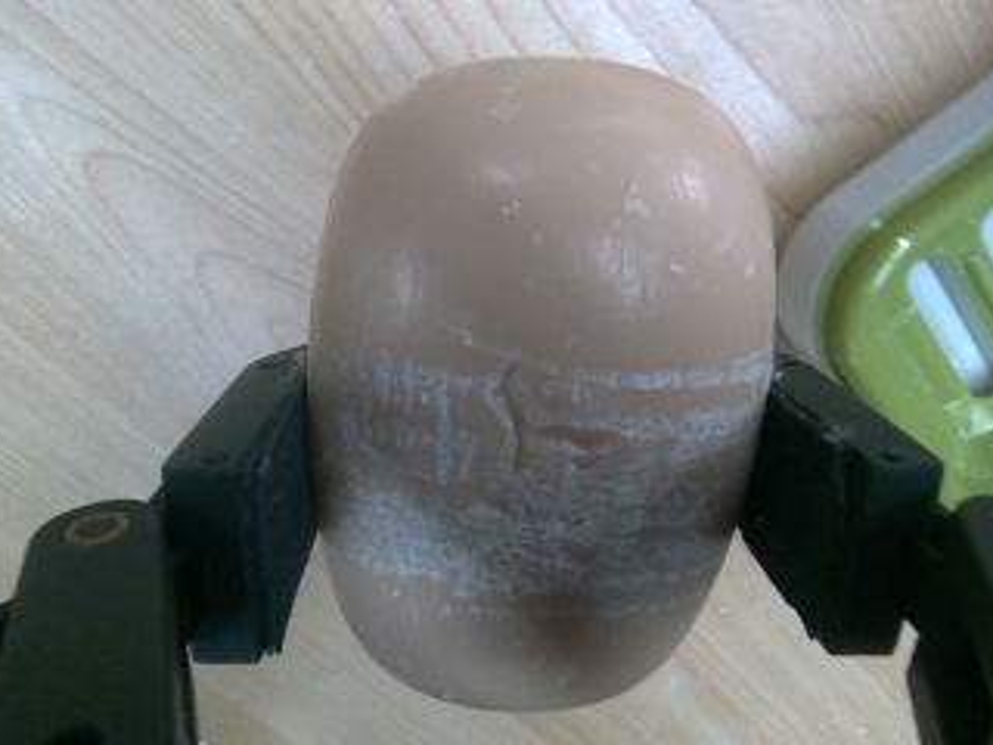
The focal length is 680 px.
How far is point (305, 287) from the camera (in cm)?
15.5
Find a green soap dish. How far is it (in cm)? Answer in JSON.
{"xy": [960, 277], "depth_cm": 14.9}
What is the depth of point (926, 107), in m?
0.141
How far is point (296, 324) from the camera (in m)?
0.158
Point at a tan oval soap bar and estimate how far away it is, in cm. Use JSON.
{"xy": [541, 364], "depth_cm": 6.9}
